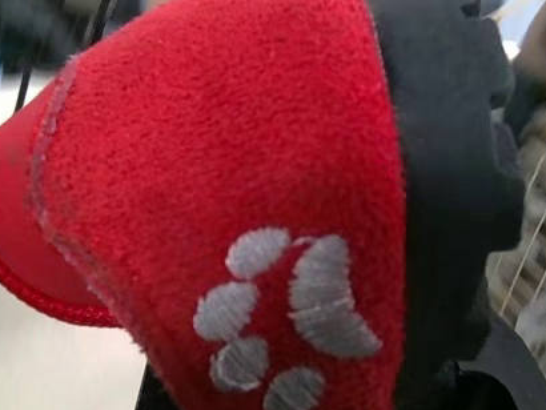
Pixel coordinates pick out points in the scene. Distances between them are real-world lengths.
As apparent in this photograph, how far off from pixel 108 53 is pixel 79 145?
0.49 inches

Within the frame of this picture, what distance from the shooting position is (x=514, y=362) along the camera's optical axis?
68mm

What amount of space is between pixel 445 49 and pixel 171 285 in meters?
0.04

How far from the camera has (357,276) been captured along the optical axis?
0.06 meters

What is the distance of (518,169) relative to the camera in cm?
6.5

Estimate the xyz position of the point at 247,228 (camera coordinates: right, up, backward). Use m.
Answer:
(-0.003, -0.003, -0.057)

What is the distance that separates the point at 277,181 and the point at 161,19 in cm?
2.6

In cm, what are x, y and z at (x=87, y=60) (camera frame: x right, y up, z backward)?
(-2.3, 1.8, -6.4)

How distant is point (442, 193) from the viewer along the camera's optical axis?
6.1 centimetres

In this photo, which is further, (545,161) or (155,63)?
(545,161)

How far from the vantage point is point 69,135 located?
61mm

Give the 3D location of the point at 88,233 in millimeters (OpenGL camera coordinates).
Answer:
(-20, -3, -58)

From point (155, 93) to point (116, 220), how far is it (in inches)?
0.60

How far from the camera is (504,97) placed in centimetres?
6.6

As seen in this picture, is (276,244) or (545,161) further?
(545,161)

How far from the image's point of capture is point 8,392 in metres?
0.31

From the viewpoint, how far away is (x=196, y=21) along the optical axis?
0.205 feet

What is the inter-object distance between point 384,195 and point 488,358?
28 mm

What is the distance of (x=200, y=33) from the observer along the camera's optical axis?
2.42 inches
